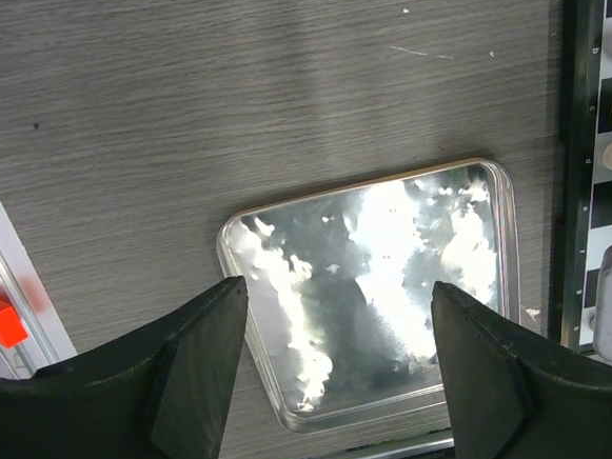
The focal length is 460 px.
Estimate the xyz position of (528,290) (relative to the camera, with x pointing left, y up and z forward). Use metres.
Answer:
(-0.161, -0.044, 0.317)

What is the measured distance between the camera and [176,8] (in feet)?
0.78

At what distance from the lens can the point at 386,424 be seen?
363mm

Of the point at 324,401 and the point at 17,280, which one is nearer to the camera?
the point at 17,280

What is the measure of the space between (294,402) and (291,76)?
9.23 inches

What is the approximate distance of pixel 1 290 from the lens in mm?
305

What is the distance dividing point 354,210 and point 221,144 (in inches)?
3.46

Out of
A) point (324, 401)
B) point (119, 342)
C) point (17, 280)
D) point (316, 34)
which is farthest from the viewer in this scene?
point (324, 401)

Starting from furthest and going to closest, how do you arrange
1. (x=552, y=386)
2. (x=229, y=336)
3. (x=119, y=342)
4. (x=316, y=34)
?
(x=316, y=34)
(x=229, y=336)
(x=119, y=342)
(x=552, y=386)

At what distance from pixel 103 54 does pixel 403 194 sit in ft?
0.60

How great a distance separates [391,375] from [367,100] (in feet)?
0.67

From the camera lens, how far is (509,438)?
0.252 feet

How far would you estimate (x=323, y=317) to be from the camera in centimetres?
31.5

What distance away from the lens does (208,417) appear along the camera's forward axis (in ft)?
0.36

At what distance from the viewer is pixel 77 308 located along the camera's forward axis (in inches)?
12.07

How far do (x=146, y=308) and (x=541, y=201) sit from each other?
0.888 feet

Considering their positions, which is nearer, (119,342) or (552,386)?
(552,386)

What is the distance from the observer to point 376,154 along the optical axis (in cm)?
27.2

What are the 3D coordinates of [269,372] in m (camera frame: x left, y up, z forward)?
(0.026, -0.102, 0.330)

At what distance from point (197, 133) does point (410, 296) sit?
0.17m

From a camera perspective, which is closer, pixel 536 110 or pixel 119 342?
pixel 119 342

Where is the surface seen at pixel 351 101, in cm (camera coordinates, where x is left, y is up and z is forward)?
(-2.6, 7.3, 25.9)

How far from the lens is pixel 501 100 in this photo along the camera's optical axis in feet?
0.86
